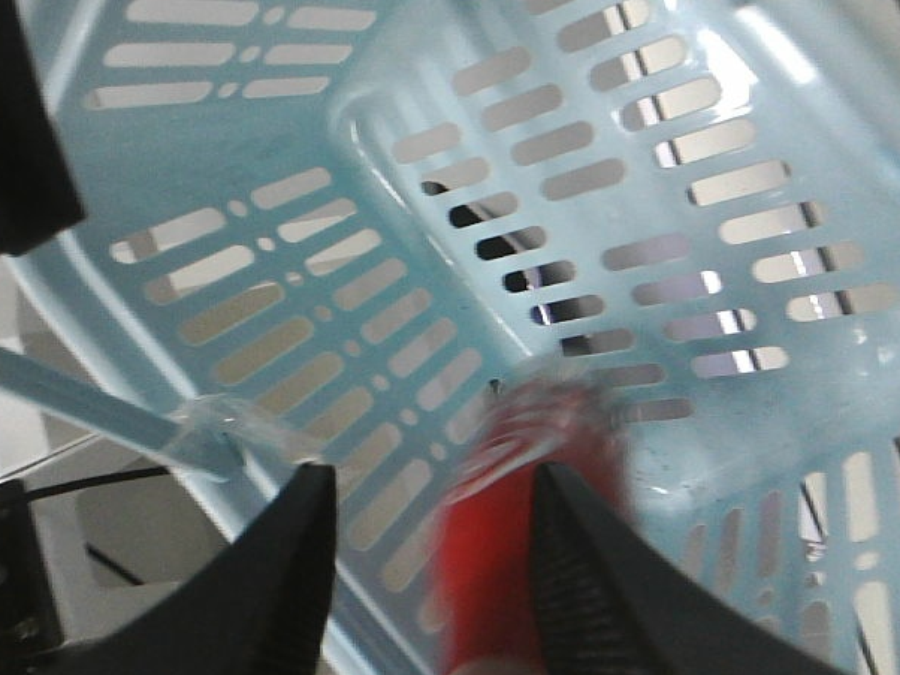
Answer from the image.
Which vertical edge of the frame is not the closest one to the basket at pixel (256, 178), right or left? Right.
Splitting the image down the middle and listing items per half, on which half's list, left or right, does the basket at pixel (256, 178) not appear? Right.
